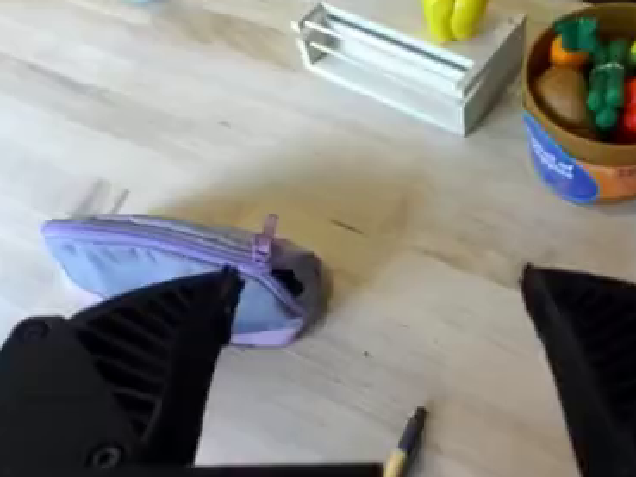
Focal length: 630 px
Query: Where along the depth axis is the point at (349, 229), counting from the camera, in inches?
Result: About 21.3 in from the camera.
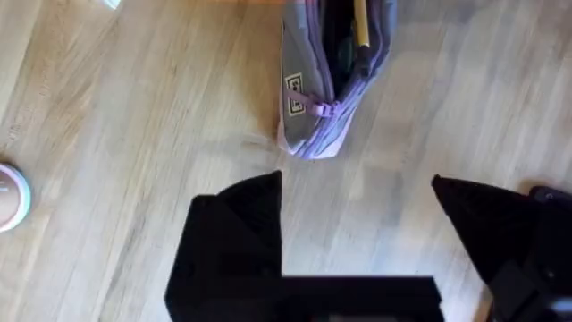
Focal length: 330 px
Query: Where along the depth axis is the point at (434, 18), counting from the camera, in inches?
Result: About 14.9 in from the camera.
